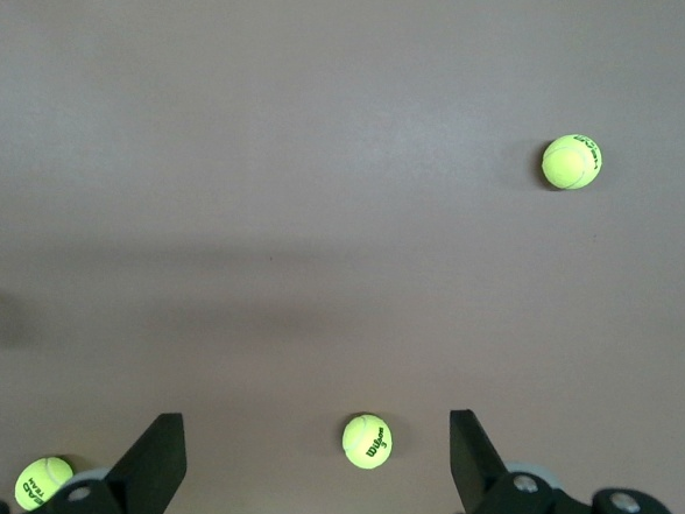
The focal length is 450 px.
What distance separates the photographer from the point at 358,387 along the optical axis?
63.9 cm

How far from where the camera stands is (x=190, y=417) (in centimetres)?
65.3

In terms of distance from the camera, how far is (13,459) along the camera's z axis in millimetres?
671

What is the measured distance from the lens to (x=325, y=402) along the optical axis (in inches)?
25.34

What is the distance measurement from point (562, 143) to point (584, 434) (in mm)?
413

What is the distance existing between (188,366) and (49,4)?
50.5cm

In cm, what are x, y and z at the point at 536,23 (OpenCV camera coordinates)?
(24.3, -29.2, 55.5)

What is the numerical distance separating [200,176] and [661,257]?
62.6 cm

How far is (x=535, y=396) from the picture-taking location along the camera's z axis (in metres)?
0.633

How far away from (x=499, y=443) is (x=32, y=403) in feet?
2.231

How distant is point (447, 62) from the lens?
565 millimetres

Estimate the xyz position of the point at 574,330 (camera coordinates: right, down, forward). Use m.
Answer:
(0.321, 0.101, 0.616)

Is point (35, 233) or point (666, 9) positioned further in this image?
point (35, 233)

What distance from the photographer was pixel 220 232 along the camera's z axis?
0.609 meters

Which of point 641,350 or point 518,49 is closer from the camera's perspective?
point 518,49

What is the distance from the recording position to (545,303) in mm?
612

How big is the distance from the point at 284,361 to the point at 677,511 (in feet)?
2.020

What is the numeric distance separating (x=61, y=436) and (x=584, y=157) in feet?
2.648

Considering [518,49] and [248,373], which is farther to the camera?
[248,373]

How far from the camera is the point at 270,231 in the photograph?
1.990 feet

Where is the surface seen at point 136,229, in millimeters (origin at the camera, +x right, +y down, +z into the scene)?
(-279, -38, 611)
